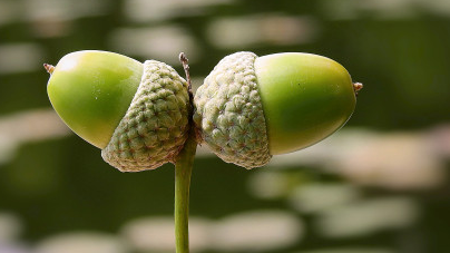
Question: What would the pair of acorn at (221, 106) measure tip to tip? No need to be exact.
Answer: 2 inches

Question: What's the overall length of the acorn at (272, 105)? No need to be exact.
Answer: 1 inch

